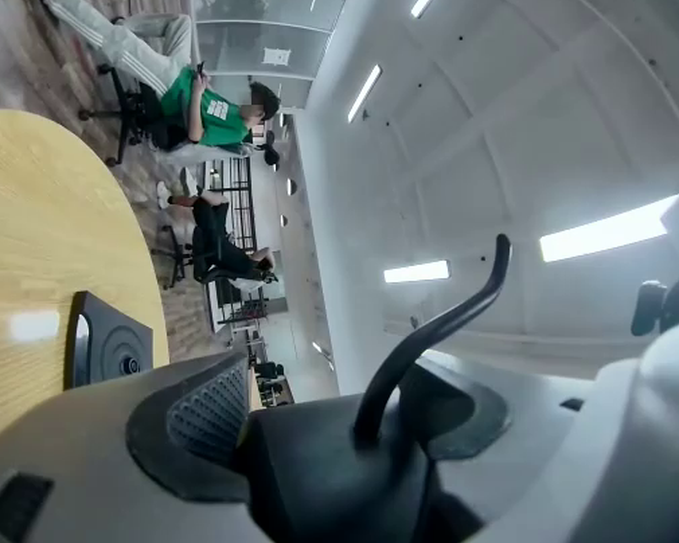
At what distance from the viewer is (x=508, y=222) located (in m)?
2.164

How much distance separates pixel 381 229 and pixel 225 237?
3.411 meters

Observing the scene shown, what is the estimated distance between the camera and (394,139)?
3.690 m

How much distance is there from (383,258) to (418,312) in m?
1.439

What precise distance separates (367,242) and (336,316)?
1.836 meters

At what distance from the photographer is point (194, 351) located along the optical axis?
2.262 metres

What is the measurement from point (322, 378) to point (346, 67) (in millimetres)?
8563

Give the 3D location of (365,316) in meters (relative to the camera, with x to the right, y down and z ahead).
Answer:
(0.576, 1.018, 4.563)

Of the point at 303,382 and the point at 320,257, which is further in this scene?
the point at 303,382

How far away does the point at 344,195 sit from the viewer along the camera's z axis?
4644 mm

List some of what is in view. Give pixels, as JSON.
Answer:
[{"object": "thin curved spout", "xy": [444, 317]}]

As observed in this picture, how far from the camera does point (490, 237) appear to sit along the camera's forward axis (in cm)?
244.2

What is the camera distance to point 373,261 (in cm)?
472.1

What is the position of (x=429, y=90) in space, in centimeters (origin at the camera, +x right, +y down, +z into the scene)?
(164.0, -310.0, 261.7)

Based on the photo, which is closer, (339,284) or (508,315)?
(508,315)

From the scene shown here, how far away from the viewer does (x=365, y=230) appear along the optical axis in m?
4.732

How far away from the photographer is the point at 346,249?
4.536 m

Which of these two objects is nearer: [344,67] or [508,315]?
[508,315]
